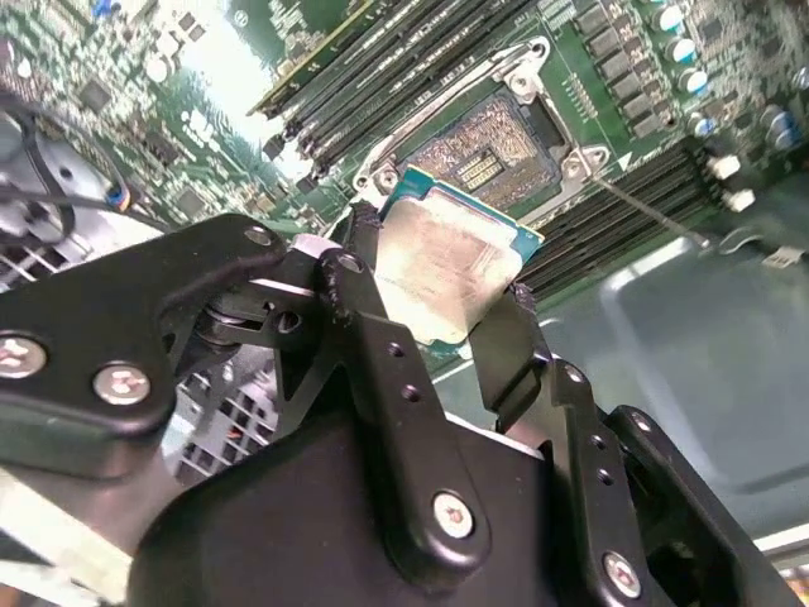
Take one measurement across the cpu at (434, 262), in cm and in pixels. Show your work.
True size ~ 4.1 cm
Edges: (378, 230), (497, 298)
Size in the image = sqrt((497 - 378)**2 + (298 - 230)**2) = 137 px
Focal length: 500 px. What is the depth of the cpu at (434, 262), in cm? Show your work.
Distance from the camera = focal length * true size / size in the image = 500 * 4.1 / 137 = 15.0 cm
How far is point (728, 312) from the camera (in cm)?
21.2
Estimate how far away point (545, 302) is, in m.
0.276
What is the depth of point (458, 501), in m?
0.064
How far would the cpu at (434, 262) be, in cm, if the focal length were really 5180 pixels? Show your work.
Distance from the camera = focal length * true size / size in the image = 5180 * 4.1 / 137 = 155.0 cm
